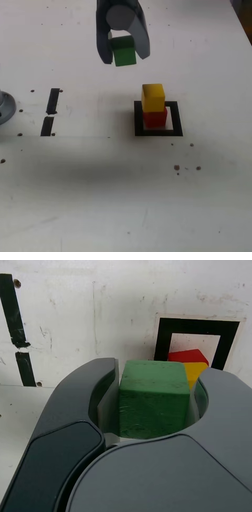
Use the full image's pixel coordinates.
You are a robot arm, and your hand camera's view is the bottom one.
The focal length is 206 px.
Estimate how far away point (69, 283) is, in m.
0.231
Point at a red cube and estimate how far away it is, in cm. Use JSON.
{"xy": [186, 356], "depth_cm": 25.8}
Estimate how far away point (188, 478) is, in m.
0.054
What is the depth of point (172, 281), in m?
0.226
